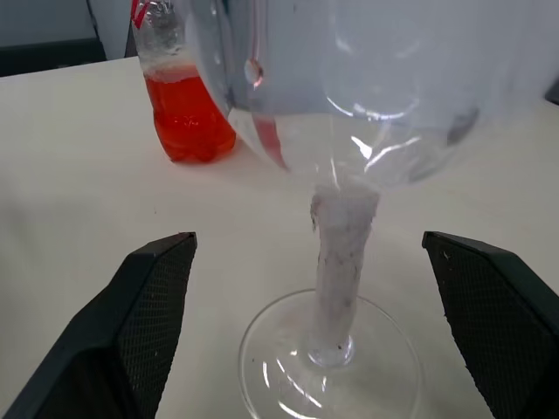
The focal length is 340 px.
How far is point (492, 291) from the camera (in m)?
0.070
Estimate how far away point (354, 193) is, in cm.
8.2
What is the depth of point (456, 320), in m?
0.084
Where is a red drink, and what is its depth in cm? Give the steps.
Location: (195, 133)
Edge pixels: (163, 69), (209, 161)
Apparent size = sqrt((209 - 163)^2 + (161 - 69)^2) = 103 px
Physical size ≈ 7.2 cm
Depth = focal length * physical size / apparent size = 340 * 7.2 / 103 = 23.8 cm
